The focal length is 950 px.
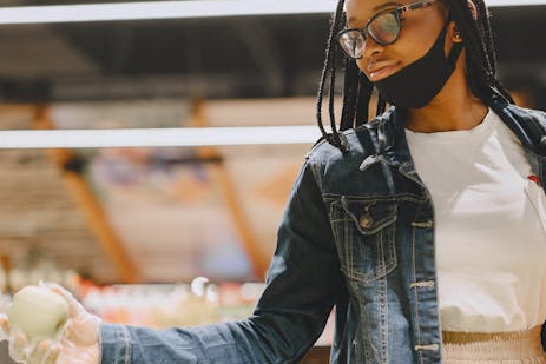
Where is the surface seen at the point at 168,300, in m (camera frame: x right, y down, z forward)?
(-0.63, 0.71, 5.64)

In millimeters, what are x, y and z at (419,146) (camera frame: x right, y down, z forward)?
(275, -67, 1782)

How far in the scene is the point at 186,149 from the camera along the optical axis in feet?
26.2

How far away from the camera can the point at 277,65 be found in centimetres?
932

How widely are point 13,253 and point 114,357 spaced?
24.7ft

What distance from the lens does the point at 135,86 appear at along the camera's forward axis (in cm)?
857

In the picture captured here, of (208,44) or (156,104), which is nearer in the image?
(156,104)

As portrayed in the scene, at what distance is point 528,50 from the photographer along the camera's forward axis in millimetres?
9921

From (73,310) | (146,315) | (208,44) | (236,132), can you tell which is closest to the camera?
(73,310)

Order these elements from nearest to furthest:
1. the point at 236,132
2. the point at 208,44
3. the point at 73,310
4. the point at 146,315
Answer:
the point at 73,310
the point at 146,315
the point at 236,132
the point at 208,44

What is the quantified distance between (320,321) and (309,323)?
28 millimetres

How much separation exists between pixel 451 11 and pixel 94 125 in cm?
639

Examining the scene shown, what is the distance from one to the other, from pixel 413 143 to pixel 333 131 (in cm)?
15

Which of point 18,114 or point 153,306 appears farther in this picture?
point 18,114

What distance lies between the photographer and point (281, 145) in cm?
794

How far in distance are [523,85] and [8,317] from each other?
6689 mm

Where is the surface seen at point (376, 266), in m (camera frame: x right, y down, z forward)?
(0.19, 0.15, 1.70)

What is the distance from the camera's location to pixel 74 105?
7.83 m

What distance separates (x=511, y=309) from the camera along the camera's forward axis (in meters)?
1.63

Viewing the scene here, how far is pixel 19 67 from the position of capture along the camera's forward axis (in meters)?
8.87

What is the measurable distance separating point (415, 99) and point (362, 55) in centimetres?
14

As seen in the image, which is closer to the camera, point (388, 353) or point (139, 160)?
point (388, 353)

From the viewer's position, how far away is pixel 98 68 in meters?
9.07
